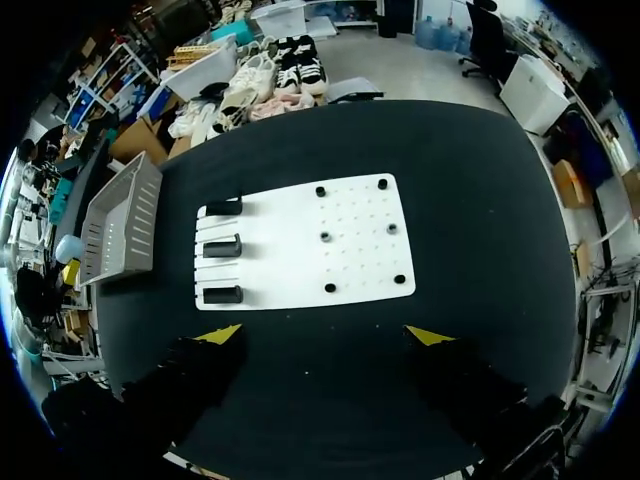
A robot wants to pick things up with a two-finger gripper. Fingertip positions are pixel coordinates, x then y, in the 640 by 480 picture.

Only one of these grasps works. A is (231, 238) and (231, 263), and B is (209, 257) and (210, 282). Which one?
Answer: A

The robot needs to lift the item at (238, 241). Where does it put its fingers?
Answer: [[229, 236], [230, 266]]

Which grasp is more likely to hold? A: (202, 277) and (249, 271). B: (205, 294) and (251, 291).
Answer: B

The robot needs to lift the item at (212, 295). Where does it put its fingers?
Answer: [[225, 280], [227, 311]]

